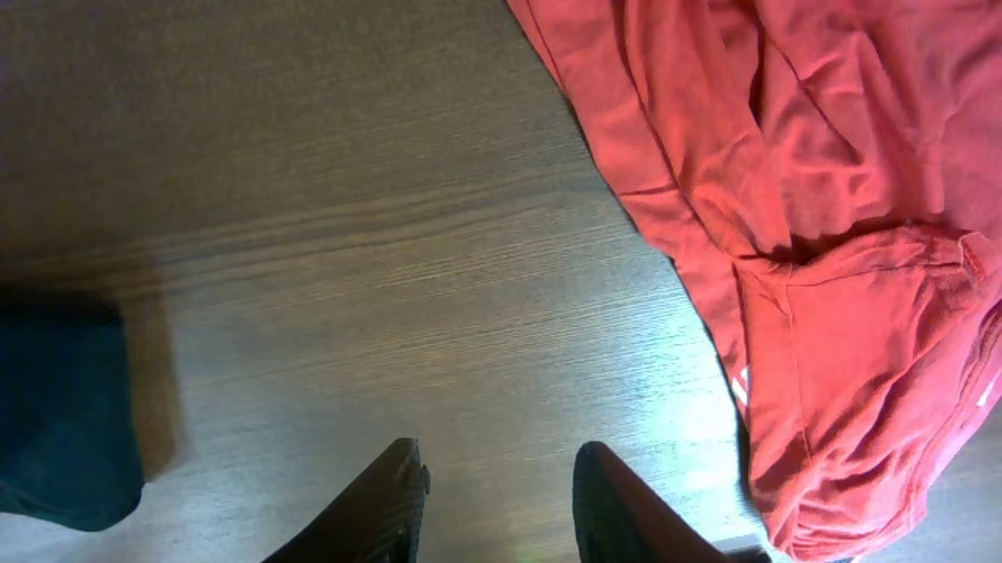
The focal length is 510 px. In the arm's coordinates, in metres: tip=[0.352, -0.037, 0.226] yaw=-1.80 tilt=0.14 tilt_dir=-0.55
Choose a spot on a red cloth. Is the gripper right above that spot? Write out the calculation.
Red cloth: at (791, 119)
Going straight down, the gripper lands at: (481, 228)
Gap right in the picture ≈ 0.174 m
Gap up in the picture ≈ 0.066 m
Picture right, in the arm's axes = (cos(yaw), sin(yaw)) = (cos(-1.80), sin(-1.80)) = (-0.227, -0.974)
Picture up, in the arm's axes = (-sin(yaw), cos(yaw)) = (0.974, -0.227)
Move = gap right × picture right + gap up × picture up = 0.174 × (-0.227, -0.974) + 0.066 × (0.974, -0.227) = (0.025, -0.184) m
Target = tip + move = (0.352, -0.037) + (0.025, -0.184) = (0.377, -0.221) m
Distance to move = √(0.025² + (-0.184)²) = 0.186 m
Lined up (within 0.02 m)? 0.186 ≥ 0.02, so no
